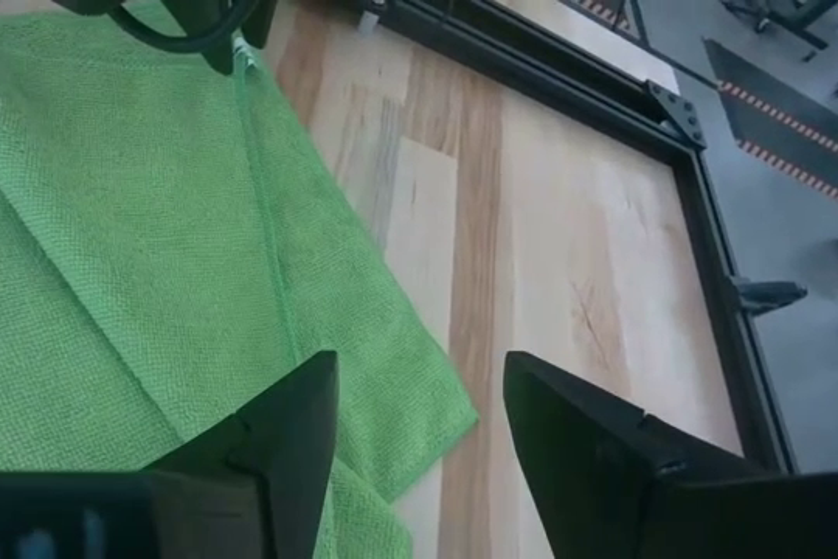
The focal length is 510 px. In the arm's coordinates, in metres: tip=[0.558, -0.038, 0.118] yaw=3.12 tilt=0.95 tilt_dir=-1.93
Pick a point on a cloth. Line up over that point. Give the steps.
Cloth: at (129, 255)
Going straight down, the gripper lands at: (271, 462)
Offset right in the picture ≈ -0.074 m
Offset up in the picture ≈ 0.082 m
Picture right, in the arm's axes = (cos(yaw), sin(yaw)) = (cos(3.12), sin(3.12)) = (-1.000, 0.022)
Picture up, in the arm's axes = (-sin(yaw), cos(yaw)) = (-0.022, -1.000)
Move = offset right * picture right + offset up * picture up = -0.074 * (-1.000, 0.022) + 0.082 * (-0.022, -1.000) = (0.072, -0.084) m
Goal = tip + move = (0.558, -0.038) + (0.072, -0.084) = (0.630, -0.122) m
Length of the move = sqrt(0.072^2 + (-0.084)^2) = 0.111 m
Lined up already (within 0.02 m)? 0.111 >= 0.02, so no
